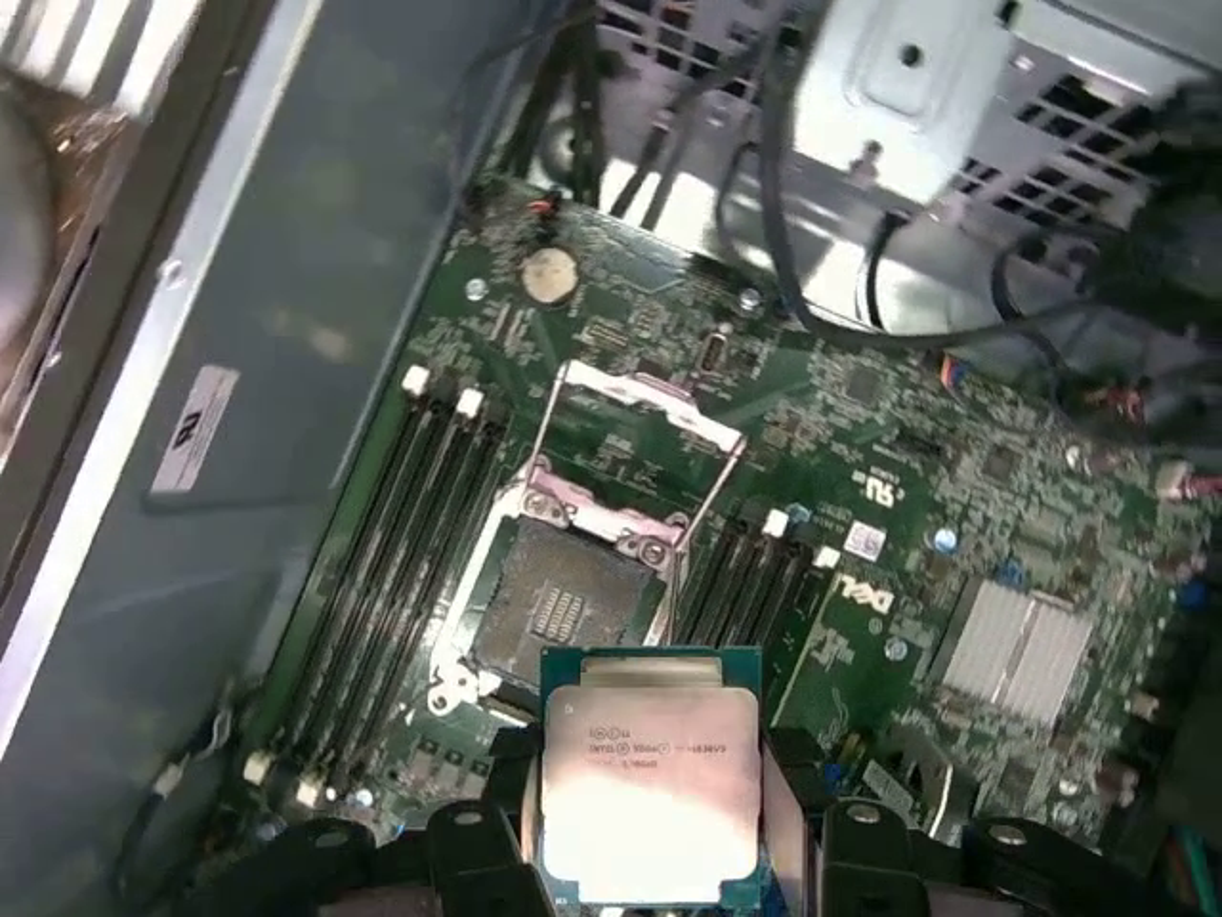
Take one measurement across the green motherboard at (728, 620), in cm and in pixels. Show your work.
Actual size ≈ 30.3 cm
Edge pixels: (353, 470), (1101, 770)
Size in pixels = √((1101 − 353)² + (770 − 470)²) = 806 px
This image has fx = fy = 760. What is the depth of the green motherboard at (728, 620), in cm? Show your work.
Depth = focal length × actual size ÷ size in pixels = 760 × 30.3 ÷ 806 = 28.6 cm
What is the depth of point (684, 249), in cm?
28.1
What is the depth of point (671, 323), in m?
0.282
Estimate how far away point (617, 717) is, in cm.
14.7
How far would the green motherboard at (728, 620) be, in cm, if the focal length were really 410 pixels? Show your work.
Depth = focal length × actual size ÷ size in pixels = 410 × 30.3 ÷ 806 = 15.4 cm
